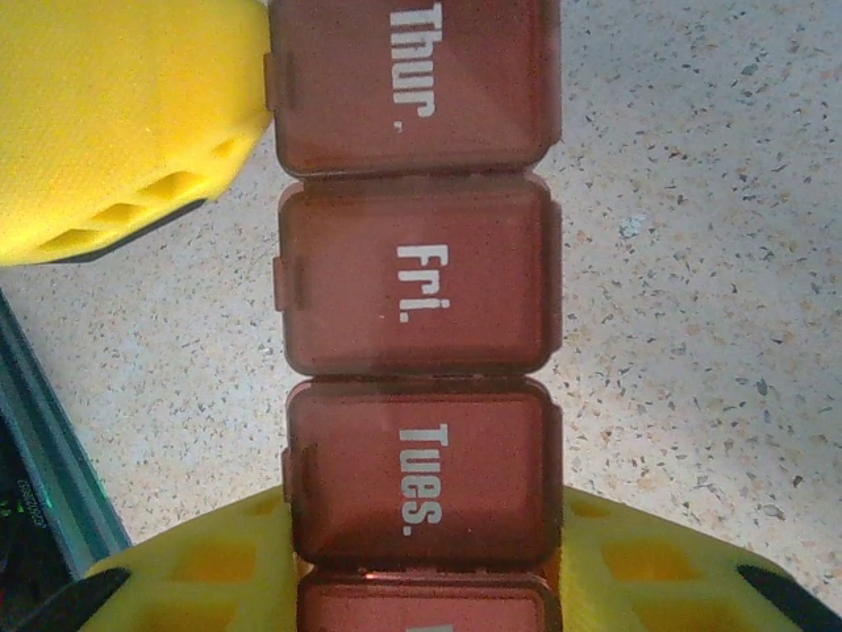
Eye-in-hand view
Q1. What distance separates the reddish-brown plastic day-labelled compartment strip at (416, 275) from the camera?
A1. 71 millimeters.

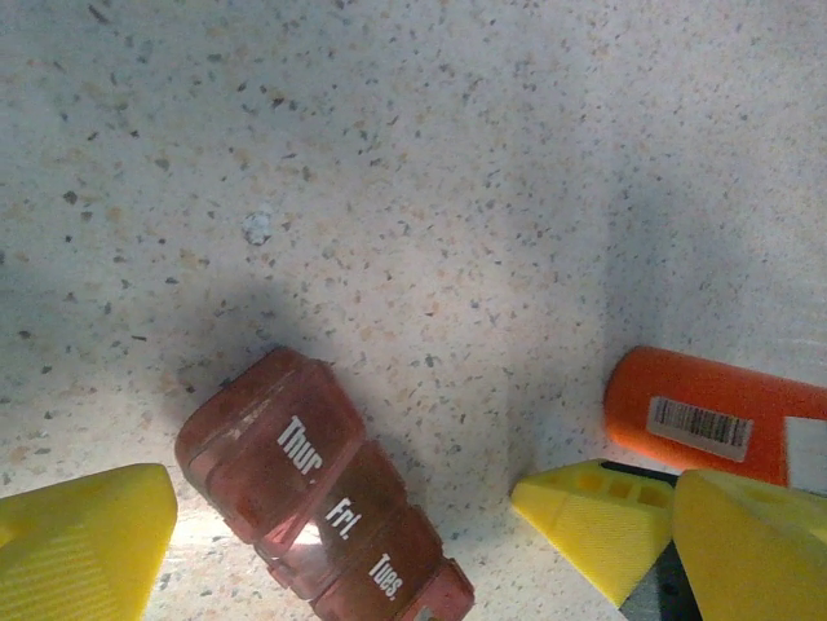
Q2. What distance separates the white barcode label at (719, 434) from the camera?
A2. 199 millimeters.

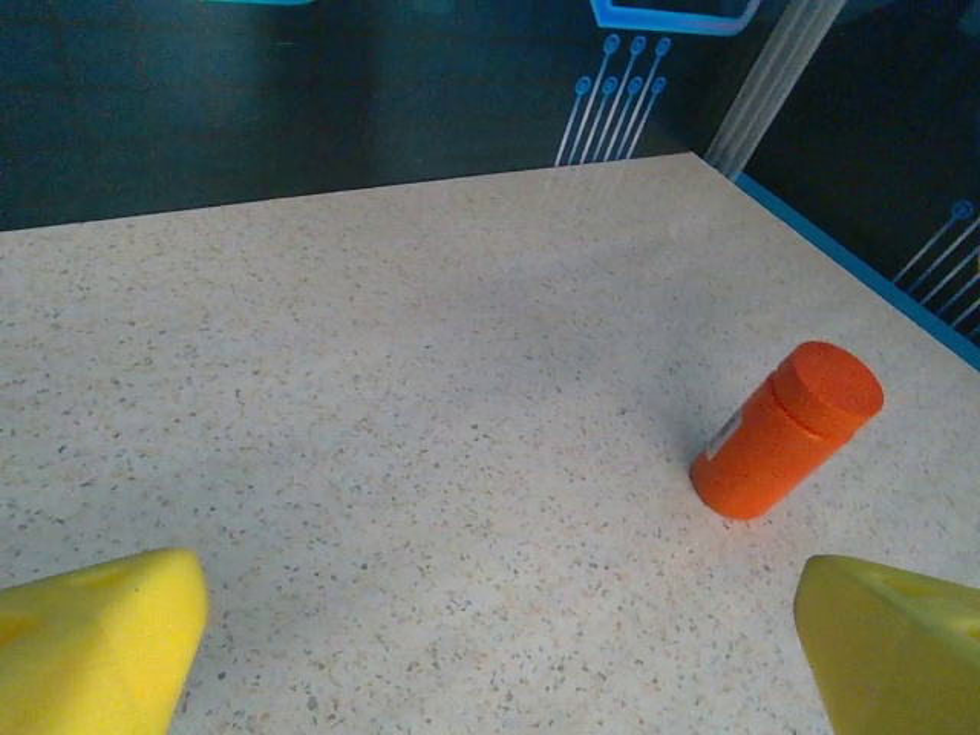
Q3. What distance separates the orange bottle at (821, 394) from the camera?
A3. 296 millimeters.

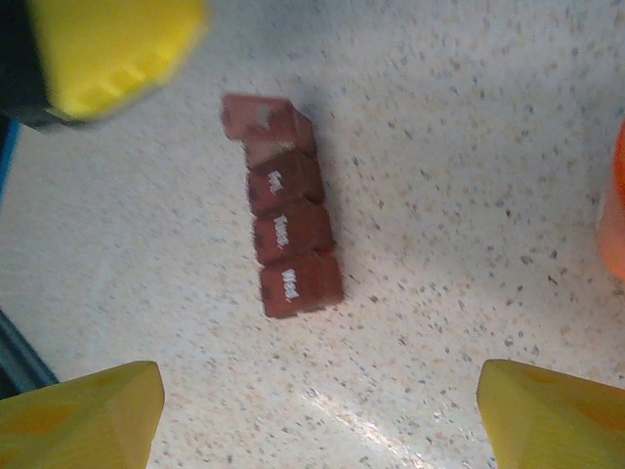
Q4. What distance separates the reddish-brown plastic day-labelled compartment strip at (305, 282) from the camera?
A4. 190 millimeters.

